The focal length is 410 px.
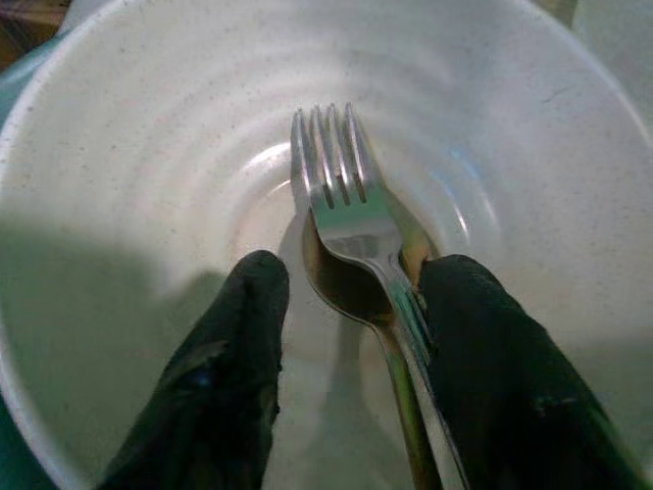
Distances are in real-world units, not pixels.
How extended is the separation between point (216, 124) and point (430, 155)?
0.070 m

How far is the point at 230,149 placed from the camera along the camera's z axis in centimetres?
13.0

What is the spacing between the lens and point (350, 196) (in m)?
0.135

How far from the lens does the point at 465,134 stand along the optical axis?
5.19 inches

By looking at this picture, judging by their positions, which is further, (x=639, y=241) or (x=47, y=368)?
(x=639, y=241)

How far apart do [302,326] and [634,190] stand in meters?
0.098

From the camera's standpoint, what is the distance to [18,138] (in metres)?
0.089

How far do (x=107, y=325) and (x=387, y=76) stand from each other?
108mm

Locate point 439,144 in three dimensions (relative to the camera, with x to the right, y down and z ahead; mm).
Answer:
(37, -32, 136)

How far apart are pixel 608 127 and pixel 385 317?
8.0 centimetres

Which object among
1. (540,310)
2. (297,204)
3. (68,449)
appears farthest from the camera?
(297,204)

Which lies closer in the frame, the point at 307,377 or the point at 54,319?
the point at 54,319

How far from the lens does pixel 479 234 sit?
0.433ft

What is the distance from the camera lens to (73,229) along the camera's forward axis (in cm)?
9.8

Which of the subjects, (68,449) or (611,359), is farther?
(611,359)

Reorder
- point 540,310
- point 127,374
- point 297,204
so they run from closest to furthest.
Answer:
point 127,374
point 540,310
point 297,204

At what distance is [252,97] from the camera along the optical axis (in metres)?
0.128

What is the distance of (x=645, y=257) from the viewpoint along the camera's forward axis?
102 millimetres

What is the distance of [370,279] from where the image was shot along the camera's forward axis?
122mm

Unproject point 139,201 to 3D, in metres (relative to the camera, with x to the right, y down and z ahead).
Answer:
(-0.052, -0.011, 0.113)

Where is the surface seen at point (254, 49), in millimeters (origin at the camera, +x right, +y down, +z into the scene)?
(-21, -57, 122)

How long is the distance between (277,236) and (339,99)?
0.163 ft

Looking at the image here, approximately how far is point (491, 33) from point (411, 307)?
0.082m
